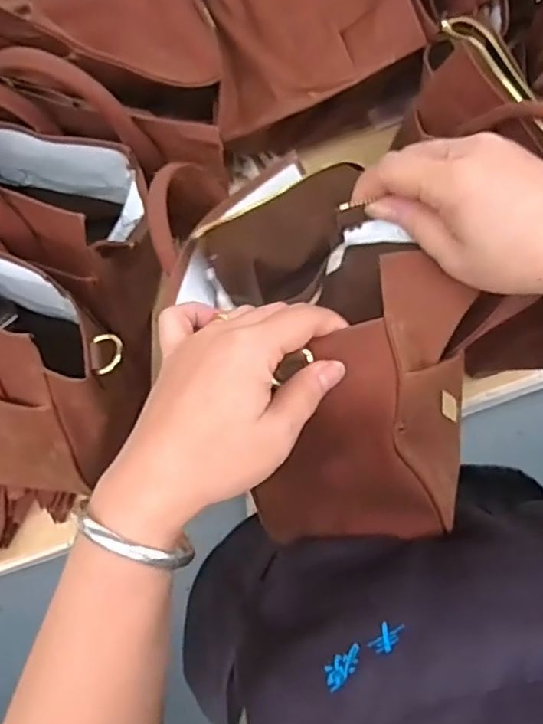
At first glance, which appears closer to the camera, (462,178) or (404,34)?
(462,178)

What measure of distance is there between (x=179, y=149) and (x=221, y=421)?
253 millimetres

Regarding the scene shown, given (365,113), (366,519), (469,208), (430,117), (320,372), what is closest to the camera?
(469,208)

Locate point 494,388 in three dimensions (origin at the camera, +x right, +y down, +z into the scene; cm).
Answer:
(21.9, 2.5, 57.3)

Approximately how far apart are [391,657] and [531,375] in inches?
15.75

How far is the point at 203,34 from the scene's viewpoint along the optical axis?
0.484 m

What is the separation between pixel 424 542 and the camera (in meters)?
0.346

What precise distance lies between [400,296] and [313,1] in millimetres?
327

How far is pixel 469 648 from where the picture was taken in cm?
21.6

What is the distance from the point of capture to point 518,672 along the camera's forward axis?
0.660 ft

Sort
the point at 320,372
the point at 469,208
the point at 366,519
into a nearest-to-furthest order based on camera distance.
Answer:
the point at 469,208 < the point at 320,372 < the point at 366,519

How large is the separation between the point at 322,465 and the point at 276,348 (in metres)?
0.111

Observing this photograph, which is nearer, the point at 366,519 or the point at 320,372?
the point at 320,372

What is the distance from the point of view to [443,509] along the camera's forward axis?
0.364 m

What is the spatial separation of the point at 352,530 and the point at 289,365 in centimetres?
13.8

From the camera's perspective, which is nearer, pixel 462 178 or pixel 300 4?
pixel 462 178

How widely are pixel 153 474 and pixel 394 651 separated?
0.395ft

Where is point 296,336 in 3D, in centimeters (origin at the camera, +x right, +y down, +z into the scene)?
(1.2, -1.3, 28.4)

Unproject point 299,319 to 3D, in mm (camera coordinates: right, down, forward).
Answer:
(14, -21, 287)

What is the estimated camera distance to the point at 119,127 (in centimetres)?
40.8

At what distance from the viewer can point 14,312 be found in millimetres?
489

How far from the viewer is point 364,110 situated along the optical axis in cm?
64.0

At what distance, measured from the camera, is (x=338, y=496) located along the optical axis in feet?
1.230
